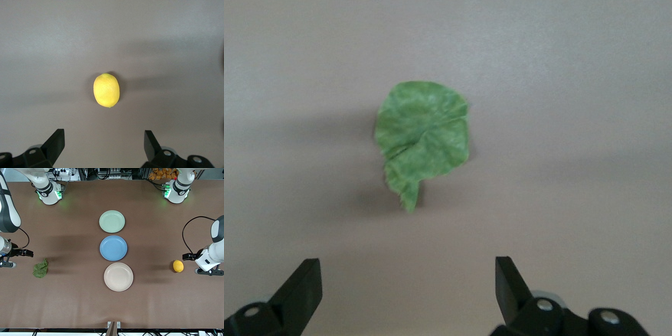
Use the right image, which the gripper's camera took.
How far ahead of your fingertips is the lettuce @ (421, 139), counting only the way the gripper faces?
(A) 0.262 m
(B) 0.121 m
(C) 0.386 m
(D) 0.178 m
(D)
